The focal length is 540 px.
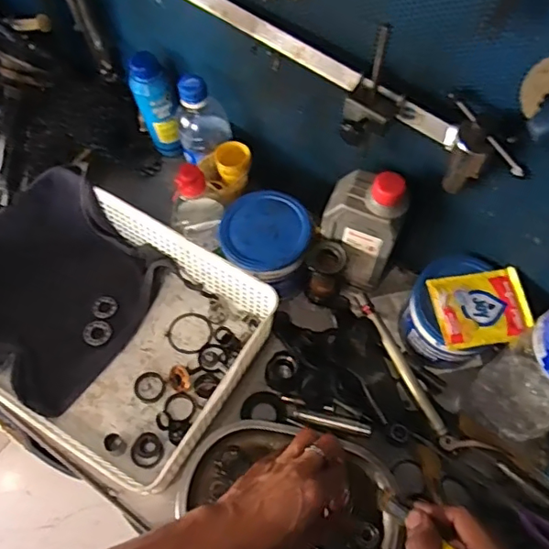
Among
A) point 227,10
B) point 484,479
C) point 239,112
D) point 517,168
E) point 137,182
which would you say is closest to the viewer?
point 517,168

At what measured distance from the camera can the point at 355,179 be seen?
21.87 inches

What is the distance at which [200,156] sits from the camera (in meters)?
0.669

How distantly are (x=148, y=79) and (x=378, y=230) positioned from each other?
13.19 inches

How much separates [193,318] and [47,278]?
0.174 m

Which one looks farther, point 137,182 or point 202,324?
point 137,182

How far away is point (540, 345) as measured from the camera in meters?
0.441

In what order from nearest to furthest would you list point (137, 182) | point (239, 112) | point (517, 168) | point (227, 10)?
point (517, 168), point (227, 10), point (239, 112), point (137, 182)

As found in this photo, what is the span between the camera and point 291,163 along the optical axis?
0.642 metres

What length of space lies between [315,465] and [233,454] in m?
0.116

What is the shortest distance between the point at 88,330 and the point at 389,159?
0.389 meters

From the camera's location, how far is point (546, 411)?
1.895 feet

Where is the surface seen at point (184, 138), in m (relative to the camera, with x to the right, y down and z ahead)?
(-0.112, -0.169, 0.681)

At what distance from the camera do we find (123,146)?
75.5cm

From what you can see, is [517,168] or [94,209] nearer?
[517,168]

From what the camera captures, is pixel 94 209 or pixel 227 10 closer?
pixel 227 10

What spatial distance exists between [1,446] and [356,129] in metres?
1.337

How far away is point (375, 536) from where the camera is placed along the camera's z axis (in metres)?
0.534

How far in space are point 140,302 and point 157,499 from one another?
22.4 centimetres

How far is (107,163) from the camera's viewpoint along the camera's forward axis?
0.758 metres

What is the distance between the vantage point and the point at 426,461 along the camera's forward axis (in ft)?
1.845

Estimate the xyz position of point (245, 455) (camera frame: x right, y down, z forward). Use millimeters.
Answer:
(-31, 195, 572)

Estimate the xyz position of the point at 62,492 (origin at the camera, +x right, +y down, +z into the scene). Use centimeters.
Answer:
(-53.7, 55.4, 135.2)
